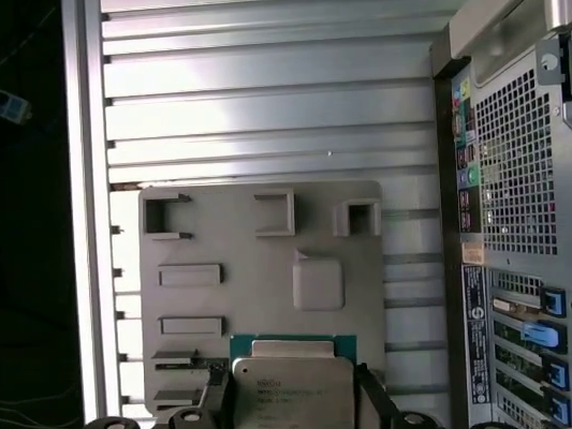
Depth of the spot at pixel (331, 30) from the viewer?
39.4cm
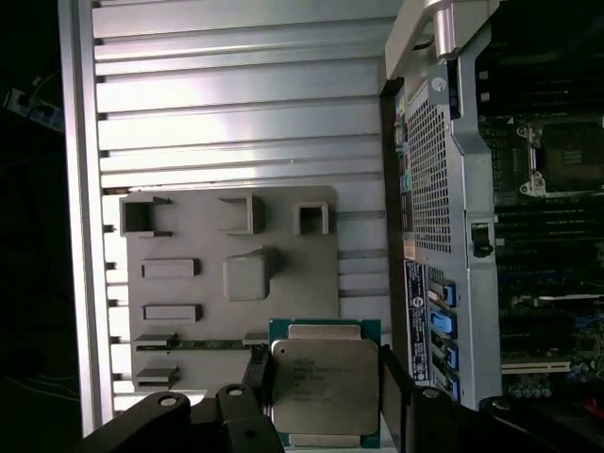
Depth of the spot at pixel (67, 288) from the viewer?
123.4cm
